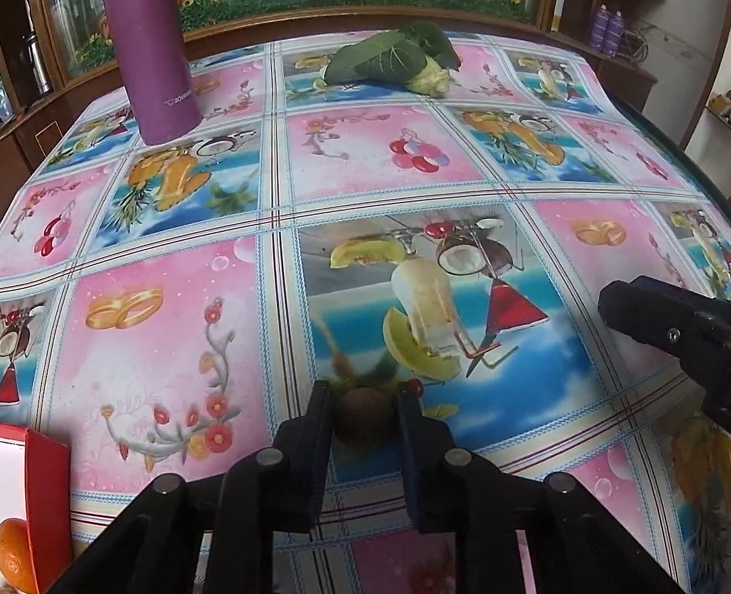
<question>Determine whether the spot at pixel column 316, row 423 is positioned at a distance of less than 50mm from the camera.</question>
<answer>No.</answer>
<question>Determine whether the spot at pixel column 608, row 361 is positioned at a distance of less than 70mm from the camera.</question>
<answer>No.</answer>
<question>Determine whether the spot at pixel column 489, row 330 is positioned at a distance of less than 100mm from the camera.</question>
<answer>No.</answer>
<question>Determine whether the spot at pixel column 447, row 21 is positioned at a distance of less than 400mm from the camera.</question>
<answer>No.</answer>
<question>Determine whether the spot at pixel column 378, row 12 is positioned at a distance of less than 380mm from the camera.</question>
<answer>No.</answer>
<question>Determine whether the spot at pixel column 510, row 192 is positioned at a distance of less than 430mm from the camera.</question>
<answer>Yes.</answer>
